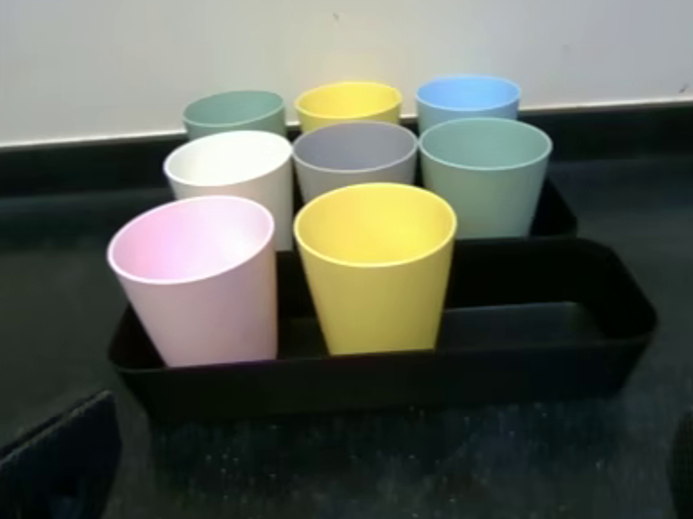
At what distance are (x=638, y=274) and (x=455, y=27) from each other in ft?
0.742

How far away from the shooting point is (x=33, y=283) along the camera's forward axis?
1.336 ft

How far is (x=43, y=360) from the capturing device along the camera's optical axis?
342 millimetres

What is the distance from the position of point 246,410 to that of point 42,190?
13.11 inches

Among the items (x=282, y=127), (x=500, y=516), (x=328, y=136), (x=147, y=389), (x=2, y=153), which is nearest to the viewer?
(x=500, y=516)

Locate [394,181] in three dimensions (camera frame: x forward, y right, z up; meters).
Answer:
(0.327, 0.028, 0.044)

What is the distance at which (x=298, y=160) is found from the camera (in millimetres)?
338

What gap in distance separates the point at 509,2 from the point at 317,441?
0.346m

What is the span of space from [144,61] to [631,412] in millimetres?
414

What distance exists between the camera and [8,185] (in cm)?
50.0

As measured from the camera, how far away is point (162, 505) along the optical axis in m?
0.256

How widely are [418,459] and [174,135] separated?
337mm

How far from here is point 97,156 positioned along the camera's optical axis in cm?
48.5

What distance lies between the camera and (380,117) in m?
0.385

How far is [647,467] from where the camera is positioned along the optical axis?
25.1 centimetres

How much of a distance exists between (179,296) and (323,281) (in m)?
0.060

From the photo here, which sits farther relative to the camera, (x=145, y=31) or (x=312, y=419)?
(x=145, y=31)

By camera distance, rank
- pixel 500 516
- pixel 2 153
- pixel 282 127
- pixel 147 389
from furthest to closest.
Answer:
pixel 2 153
pixel 282 127
pixel 147 389
pixel 500 516

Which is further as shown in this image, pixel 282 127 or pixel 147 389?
pixel 282 127

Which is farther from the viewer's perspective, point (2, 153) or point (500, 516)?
point (2, 153)

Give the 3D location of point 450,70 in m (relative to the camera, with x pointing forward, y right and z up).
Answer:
(0.455, 0.083, 0.150)

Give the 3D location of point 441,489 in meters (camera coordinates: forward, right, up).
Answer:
(0.252, 0.041, -0.100)

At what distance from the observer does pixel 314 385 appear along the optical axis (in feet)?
0.892
